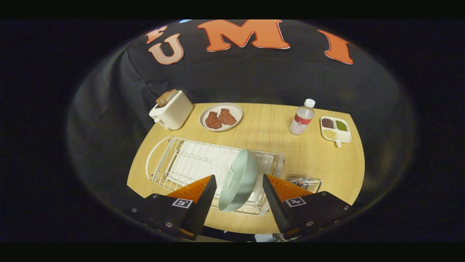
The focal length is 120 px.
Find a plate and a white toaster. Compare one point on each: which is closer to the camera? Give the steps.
Plate: at (234, 108), depth ≈ 52.9 cm
White toaster: at (170, 115), depth ≈ 46.1 cm
Comparison: 46.1 < 52.9
Answer: white toaster
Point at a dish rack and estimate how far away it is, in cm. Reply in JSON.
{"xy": [194, 159], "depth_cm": 43.4}
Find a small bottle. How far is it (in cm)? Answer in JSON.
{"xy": [306, 113], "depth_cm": 30.6}
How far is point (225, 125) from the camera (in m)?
0.490
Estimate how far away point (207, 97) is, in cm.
64.0
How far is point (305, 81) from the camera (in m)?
0.411
